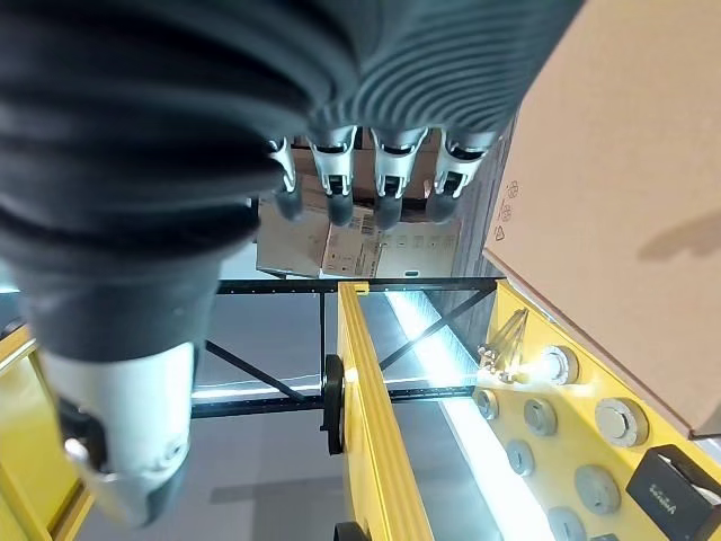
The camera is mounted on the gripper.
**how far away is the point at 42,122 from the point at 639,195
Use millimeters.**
around 381 millimetres

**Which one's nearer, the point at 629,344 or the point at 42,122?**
the point at 42,122

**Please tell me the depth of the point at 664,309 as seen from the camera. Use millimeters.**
around 281 millimetres

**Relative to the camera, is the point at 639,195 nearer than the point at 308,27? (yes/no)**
no

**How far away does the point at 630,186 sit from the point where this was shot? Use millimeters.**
around 300 millimetres

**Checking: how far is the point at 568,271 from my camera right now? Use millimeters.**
around 376 millimetres

